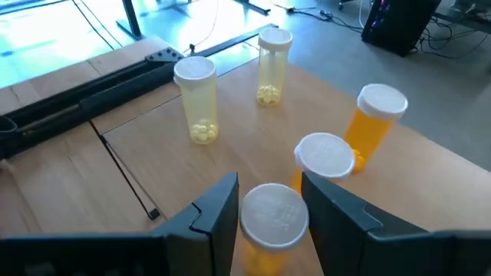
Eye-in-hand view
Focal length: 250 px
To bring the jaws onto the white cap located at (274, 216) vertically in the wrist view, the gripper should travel 2 mm down.
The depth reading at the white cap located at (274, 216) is 89 mm.
